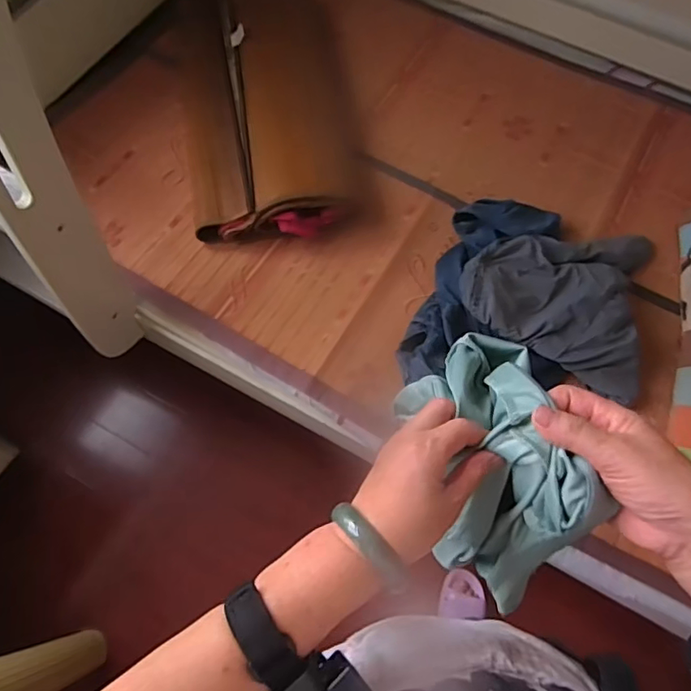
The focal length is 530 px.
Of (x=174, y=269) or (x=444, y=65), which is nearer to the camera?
(x=174, y=269)

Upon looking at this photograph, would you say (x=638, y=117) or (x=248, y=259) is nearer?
(x=248, y=259)

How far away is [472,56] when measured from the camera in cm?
144.9

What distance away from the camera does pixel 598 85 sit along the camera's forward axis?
56.29 inches

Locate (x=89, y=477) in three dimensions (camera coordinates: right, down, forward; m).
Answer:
(-0.717, 0.371, 1.486)

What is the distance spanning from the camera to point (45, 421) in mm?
1452

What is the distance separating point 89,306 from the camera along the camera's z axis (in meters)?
1.008

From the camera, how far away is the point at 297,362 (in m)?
1.077

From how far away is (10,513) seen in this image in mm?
1366

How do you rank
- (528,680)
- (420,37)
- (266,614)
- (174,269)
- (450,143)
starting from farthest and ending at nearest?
1. (420,37)
2. (450,143)
3. (174,269)
4. (528,680)
5. (266,614)

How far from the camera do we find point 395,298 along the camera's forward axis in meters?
1.145

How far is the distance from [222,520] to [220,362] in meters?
0.429

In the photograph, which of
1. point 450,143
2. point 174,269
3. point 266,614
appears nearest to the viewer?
point 266,614

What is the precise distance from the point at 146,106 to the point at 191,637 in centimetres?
134.0

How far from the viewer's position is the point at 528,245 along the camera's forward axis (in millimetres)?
1111

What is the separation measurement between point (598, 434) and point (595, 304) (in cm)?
80.5

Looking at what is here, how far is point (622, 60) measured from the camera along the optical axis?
145.3cm

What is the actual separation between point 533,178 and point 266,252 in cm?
67.5

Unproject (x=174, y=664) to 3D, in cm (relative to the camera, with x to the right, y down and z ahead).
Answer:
(-9.8, 18.3, 30.4)

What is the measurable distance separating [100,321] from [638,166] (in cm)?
131.0

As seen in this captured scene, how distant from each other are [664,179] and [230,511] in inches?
53.14

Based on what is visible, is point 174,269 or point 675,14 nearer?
point 174,269

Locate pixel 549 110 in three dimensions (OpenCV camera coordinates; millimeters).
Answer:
(539, -623, 1390)
